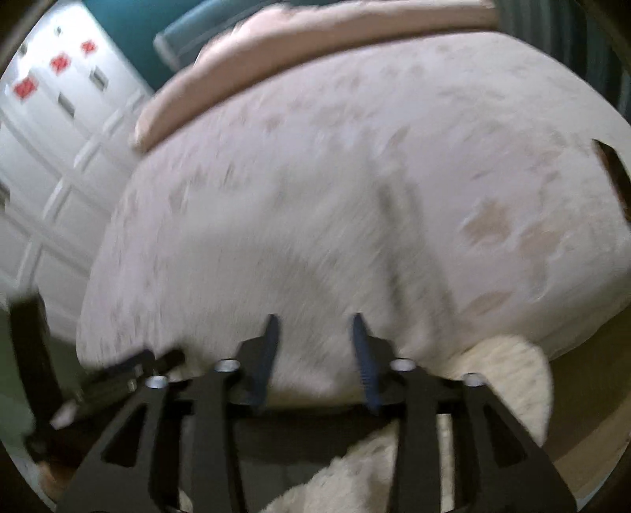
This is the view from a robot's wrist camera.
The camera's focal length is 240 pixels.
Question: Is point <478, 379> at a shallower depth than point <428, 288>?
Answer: yep

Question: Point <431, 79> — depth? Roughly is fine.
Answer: Maybe 14 inches.

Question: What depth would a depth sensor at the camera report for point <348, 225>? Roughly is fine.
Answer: It's about 10 inches away.

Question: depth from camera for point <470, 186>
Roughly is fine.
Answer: It's roughly 9 inches from the lens.

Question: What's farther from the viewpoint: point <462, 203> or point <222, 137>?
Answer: Point <222, 137> is more distant.

